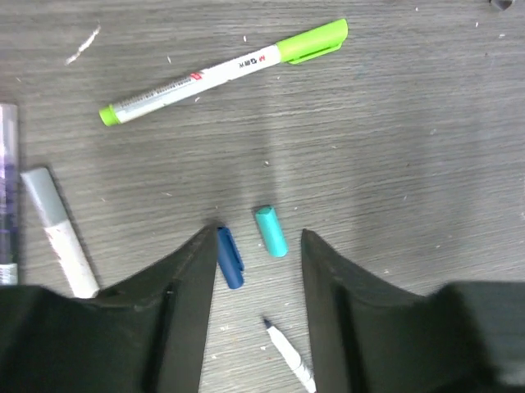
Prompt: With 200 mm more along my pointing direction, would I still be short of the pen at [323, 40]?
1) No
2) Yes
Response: 1

